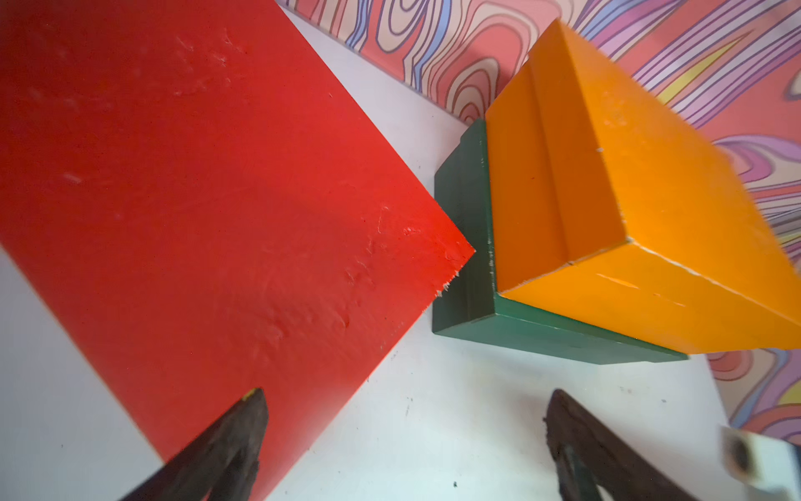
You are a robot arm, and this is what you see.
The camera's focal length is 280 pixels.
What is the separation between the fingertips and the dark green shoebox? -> ~8.0 in
